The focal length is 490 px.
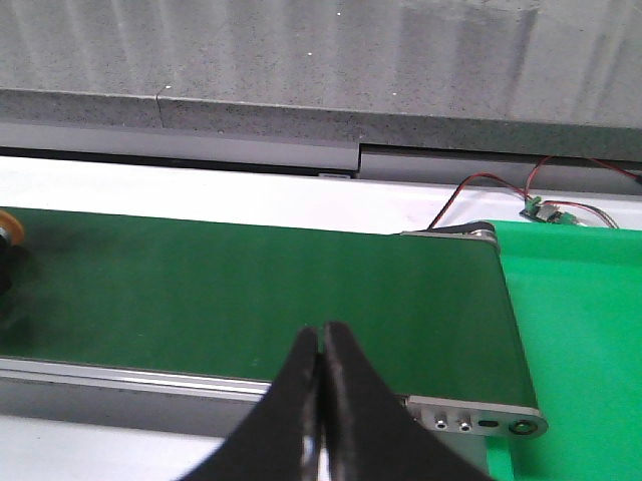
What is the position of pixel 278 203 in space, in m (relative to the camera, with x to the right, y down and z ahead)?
(-0.044, -0.028, 0.549)

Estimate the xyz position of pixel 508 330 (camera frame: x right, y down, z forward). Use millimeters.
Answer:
(127, 68, 332)

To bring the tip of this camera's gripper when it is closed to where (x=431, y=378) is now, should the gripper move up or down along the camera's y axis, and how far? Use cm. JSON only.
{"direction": "down", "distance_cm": 5.9}

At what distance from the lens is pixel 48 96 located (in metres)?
0.548

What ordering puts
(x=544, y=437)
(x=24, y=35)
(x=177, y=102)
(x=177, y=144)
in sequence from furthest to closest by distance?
(x=24, y=35) → (x=177, y=144) → (x=177, y=102) → (x=544, y=437)

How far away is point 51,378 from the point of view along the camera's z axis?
313 millimetres

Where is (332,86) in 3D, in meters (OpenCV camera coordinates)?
(0.017, -0.164, 0.570)

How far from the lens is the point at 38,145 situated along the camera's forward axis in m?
0.606

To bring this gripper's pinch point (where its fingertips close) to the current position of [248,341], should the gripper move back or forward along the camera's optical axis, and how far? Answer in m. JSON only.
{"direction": "forward", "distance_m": 0.207}

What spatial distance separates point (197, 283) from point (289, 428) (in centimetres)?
30.4

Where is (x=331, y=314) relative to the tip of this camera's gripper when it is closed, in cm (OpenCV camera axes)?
(0.7, 2.7, 22.6)

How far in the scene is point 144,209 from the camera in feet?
1.769

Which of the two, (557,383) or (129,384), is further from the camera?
(557,383)

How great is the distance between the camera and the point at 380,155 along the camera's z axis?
1.892 ft

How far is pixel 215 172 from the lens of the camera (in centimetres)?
59.5

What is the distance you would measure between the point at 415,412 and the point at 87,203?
1.392ft

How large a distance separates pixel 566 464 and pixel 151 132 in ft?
1.685

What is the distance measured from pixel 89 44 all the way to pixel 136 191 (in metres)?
0.241

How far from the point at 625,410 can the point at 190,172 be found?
0.485 metres

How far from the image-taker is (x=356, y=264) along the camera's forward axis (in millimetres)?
381

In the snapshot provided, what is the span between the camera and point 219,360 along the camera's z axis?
1.024 feet

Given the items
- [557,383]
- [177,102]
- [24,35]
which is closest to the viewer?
[557,383]

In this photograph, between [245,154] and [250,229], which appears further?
[245,154]

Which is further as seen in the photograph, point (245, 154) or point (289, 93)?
point (245, 154)

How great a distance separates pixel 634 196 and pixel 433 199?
228 mm

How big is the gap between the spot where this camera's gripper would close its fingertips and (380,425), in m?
0.045

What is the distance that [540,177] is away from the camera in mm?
569
